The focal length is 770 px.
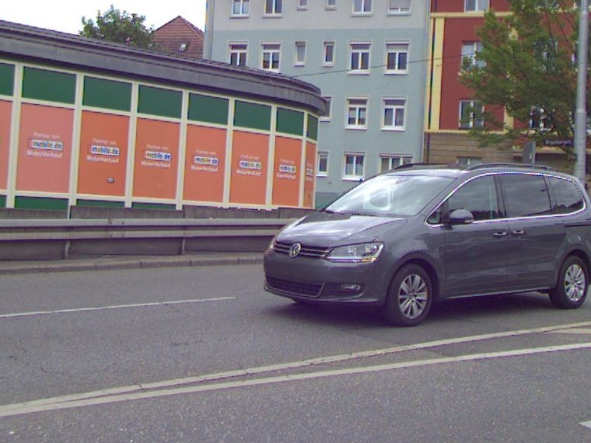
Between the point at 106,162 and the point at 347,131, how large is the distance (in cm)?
3306

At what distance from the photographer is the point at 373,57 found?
46.0 m

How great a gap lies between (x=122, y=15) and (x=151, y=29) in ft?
9.68

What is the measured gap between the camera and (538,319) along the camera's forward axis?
27.6 feet

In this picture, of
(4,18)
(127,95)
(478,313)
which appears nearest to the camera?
(478,313)

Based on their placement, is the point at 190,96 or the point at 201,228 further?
the point at 190,96

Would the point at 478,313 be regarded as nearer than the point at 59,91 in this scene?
Yes

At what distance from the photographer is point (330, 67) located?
46504mm

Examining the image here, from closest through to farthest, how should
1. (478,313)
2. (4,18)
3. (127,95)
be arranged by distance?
(478,313) → (4,18) → (127,95)

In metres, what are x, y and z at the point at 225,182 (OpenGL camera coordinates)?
(-1.52, 0.80, -16.16)

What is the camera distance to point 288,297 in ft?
29.4

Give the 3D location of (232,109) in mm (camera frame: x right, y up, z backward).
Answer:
(-1353, 2307, -16190)

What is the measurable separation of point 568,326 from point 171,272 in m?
5.29

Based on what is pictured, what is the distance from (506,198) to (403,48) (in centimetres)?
3668

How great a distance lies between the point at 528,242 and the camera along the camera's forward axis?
9342 millimetres

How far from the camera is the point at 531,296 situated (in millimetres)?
10002

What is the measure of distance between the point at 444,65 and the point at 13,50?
117 feet

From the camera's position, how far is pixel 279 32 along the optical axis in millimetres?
47157

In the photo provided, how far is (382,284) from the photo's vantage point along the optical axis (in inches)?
317

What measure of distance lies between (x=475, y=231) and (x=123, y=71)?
27.0 ft

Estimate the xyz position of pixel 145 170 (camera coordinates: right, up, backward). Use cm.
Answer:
(-297, 95, -1480)

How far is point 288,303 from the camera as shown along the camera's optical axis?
8.70 metres
